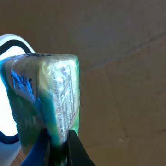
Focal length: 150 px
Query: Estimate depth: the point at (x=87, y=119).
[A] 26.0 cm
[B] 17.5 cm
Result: [A]
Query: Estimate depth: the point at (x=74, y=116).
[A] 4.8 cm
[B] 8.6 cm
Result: [B]
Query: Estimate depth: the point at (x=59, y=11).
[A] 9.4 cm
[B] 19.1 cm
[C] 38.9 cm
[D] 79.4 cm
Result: [B]
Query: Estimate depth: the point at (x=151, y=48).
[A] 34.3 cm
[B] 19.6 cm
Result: [B]
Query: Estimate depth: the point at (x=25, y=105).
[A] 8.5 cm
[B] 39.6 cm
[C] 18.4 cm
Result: [A]
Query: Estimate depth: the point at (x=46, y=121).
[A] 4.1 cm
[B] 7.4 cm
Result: [B]
